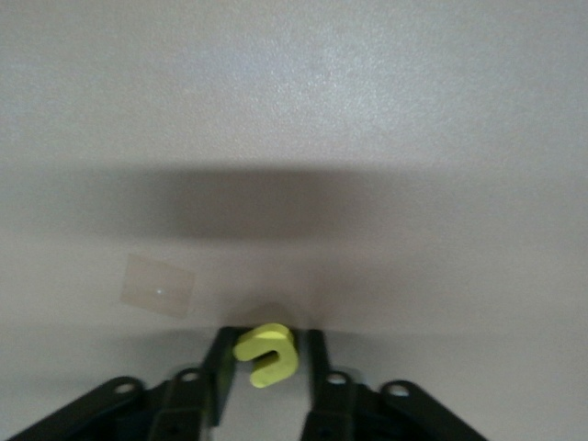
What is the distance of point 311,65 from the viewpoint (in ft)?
0.442

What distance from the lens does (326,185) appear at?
143 mm

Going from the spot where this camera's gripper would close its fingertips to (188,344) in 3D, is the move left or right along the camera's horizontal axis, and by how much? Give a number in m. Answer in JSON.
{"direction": "left", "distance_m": 0.037}

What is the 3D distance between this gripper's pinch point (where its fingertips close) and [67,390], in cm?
9.8

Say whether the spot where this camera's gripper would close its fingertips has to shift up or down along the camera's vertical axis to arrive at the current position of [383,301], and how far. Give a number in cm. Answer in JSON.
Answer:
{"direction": "up", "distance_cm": 2.6}

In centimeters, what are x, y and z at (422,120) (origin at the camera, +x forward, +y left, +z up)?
(13.7, -4.9, 3.9)

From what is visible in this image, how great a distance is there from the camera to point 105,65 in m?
0.137

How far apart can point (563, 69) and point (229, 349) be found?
0.552 feet

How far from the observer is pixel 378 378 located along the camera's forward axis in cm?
15.9

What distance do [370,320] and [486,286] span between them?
0.051 m

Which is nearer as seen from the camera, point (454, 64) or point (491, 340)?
point (454, 64)

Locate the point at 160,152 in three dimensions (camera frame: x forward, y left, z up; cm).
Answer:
(14.2, 5.5, 2.8)

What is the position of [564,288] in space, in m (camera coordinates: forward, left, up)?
(0.149, -0.113, -0.028)

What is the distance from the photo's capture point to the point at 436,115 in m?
0.137

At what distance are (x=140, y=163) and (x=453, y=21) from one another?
0.433ft

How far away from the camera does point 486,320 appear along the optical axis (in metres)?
0.152

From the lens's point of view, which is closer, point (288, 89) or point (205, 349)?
point (288, 89)

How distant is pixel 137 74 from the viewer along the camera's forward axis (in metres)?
0.137

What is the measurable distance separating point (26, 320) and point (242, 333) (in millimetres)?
97

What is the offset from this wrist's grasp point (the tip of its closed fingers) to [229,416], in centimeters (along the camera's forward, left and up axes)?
(0.1, 2.0, -3.1)

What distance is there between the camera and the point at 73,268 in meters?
0.152

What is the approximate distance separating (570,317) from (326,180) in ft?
0.395

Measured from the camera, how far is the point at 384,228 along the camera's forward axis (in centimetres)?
14.6

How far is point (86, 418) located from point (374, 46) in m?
0.152
